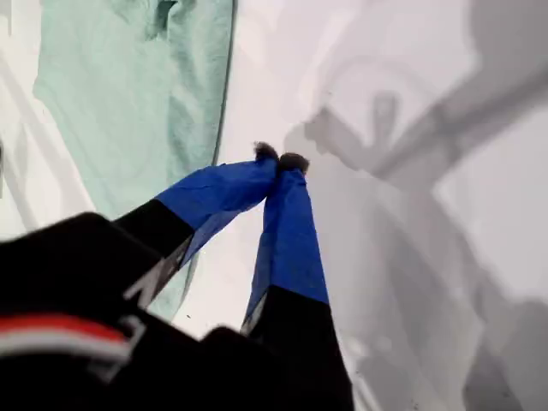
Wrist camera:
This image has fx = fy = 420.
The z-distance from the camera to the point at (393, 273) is 0.18 metres.
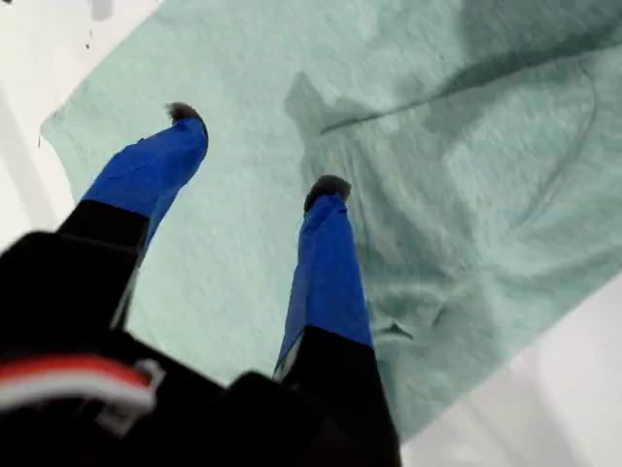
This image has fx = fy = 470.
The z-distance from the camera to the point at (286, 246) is 0.28 metres.
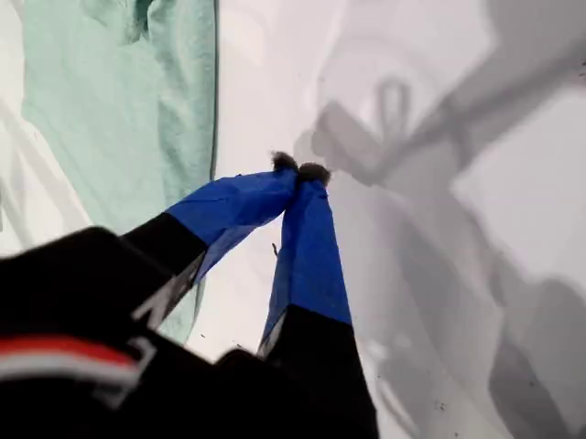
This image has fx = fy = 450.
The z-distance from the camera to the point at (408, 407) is 0.19 metres.
